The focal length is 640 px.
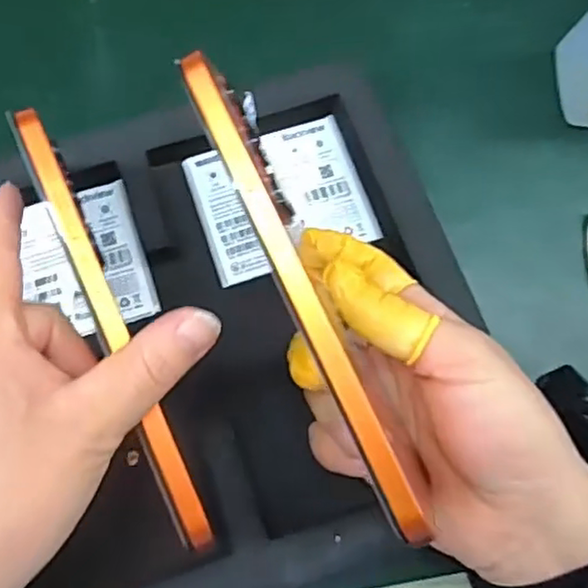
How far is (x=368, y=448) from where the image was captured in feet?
0.644

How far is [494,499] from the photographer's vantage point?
0.237m

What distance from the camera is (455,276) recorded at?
0.305m

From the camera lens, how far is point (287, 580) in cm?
27.0

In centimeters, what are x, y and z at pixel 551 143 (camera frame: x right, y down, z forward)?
(13.5, -8.3, 36.1)

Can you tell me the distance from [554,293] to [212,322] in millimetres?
213

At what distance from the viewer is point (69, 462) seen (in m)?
0.193

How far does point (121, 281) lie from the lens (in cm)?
30.6

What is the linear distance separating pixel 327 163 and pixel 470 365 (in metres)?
0.143

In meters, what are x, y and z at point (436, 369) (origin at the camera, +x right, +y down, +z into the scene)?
(0.046, 0.024, 0.232)

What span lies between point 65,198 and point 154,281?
94 millimetres

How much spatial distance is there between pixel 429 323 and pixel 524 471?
2.15 inches

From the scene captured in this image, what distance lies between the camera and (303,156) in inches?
12.98

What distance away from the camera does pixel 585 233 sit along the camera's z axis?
35.3cm

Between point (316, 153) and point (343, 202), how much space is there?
3.0 cm

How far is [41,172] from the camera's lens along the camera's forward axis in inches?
8.62

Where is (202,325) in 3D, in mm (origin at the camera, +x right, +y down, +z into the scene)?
(-31, 9, 208)
